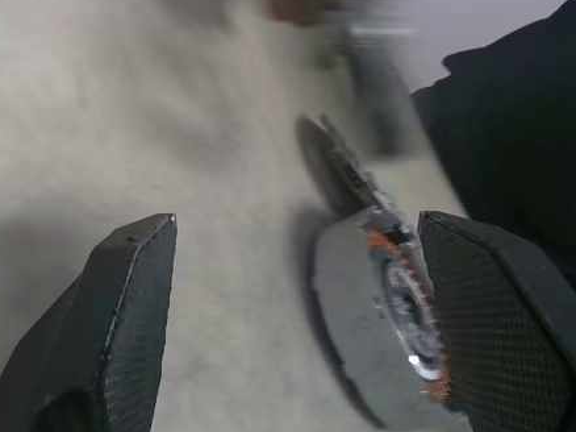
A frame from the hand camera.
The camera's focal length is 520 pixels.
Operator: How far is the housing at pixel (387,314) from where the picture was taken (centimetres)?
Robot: 19.5 centimetres
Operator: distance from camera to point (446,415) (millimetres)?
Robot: 208 millimetres
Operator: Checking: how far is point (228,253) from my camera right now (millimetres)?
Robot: 168 millimetres
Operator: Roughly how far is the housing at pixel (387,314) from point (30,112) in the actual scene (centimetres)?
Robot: 13.8 centimetres
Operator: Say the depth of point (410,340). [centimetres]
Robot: 20.2 centimetres
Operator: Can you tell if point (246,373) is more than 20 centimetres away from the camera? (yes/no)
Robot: no
